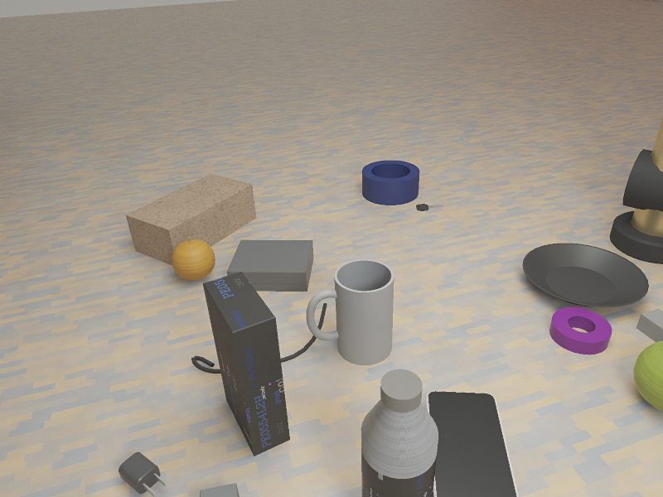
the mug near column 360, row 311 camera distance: 58.4 centimetres
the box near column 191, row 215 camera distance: 83.1 centimetres
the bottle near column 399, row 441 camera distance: 37.4 centimetres
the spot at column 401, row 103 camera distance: 158.2 centimetres
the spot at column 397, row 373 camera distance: 38.3 centimetres
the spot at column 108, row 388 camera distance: 60.9 centimetres
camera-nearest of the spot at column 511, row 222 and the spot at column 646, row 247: the spot at column 646, row 247
